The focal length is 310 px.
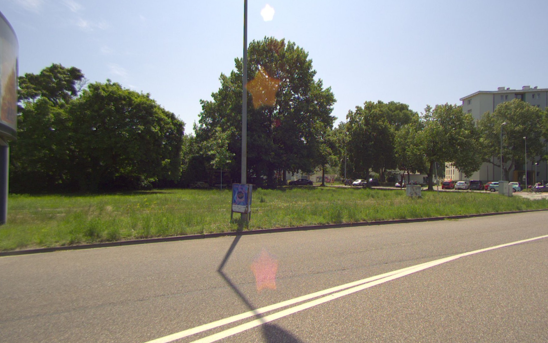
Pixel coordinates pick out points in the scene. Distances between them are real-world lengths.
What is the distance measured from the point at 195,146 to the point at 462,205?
35.0 meters

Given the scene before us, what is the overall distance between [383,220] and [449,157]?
37801 mm

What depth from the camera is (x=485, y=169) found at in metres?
79.0

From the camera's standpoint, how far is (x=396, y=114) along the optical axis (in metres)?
75.3

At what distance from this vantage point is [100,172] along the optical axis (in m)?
31.7

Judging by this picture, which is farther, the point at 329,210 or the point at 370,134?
the point at 370,134

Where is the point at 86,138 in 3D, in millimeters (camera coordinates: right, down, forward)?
(-14972, -2521, 24867)

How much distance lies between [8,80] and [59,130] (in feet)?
56.8

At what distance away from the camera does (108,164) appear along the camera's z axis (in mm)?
32259

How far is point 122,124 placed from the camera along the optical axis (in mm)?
25598

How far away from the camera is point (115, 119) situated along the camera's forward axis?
25.3 m

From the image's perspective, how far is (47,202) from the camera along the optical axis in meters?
14.6

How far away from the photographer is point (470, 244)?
7.31 metres

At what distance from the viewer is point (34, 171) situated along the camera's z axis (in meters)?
32.4

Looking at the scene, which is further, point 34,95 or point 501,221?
point 34,95

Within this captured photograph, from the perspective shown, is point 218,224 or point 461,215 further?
point 461,215

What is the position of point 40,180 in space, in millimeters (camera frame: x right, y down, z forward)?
(-24321, 925, 32441)

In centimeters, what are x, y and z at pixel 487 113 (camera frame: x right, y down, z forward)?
(4652, -1207, 6707)

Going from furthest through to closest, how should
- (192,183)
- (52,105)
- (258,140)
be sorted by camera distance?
1. (192,183)
2. (258,140)
3. (52,105)

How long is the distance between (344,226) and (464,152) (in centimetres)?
3740

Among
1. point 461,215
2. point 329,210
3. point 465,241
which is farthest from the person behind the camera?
point 461,215

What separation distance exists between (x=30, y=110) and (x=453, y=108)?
45.7 meters

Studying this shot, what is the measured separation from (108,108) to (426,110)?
39.1 metres
